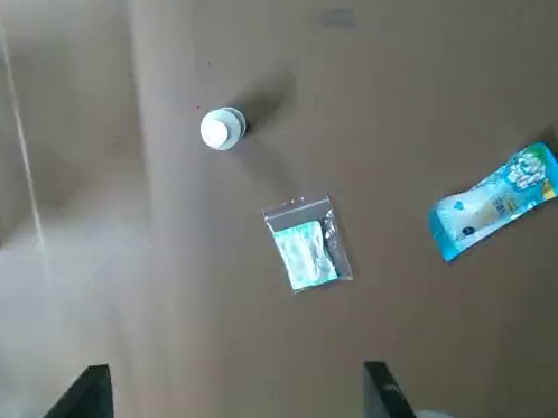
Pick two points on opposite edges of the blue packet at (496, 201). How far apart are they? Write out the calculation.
Real size ≈ 6.6 cm
Opposite edges: (483, 179), (508, 222)
Size in pixels = √((508 − 483)² + (222 − 179)²) = 50 px
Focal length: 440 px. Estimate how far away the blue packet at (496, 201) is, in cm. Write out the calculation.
Distance from the camera = focal length × real size ÷ size in pixels = 440 × 6.6 ÷ 50 = 58.1 cm
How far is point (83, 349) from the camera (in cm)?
66.8
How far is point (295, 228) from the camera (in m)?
0.583
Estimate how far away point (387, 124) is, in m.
0.538
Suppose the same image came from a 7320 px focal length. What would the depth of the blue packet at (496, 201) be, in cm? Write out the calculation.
Distance from the camera = focal length × real size ÷ size in pixels = 7320 × 6.6 ÷ 50 = 966.2 cm
